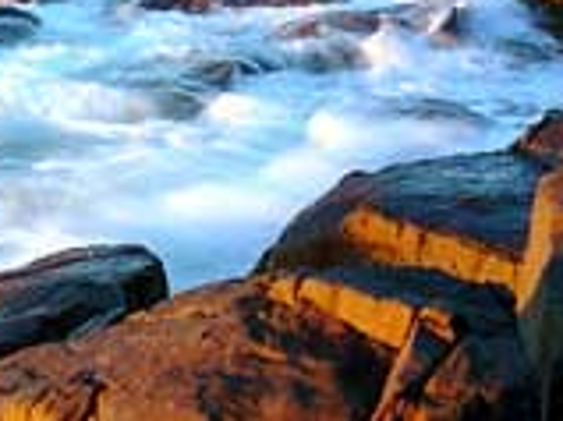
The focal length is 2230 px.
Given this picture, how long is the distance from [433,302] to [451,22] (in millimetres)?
12132

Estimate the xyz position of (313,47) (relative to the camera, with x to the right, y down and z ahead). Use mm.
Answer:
(290, -1496, 20503)

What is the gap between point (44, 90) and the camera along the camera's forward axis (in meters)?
19.7

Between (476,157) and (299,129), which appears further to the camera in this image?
(299,129)

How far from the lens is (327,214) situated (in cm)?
1214

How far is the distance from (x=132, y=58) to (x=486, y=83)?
3363mm

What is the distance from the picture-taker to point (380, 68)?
20173 millimetres

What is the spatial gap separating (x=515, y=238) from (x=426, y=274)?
2.04m

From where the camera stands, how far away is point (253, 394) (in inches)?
333

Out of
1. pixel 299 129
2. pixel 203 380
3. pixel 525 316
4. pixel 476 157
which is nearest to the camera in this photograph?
pixel 203 380

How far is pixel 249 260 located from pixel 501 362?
269 inches

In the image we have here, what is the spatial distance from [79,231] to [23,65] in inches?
193

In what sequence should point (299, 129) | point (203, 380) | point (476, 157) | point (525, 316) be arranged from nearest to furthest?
point (203, 380) < point (525, 316) < point (476, 157) < point (299, 129)

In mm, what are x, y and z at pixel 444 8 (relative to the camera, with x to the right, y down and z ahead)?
(1539, -1912, 21204)

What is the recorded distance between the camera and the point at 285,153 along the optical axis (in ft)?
58.5

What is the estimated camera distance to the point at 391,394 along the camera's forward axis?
843 cm

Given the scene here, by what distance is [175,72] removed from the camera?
20068 millimetres

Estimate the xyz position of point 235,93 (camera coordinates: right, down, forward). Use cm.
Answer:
(-40, -102, 1941)

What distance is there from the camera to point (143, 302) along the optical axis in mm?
12447

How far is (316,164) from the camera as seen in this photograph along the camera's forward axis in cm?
1745

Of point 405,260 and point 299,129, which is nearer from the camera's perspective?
point 405,260

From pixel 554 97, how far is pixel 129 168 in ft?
12.6
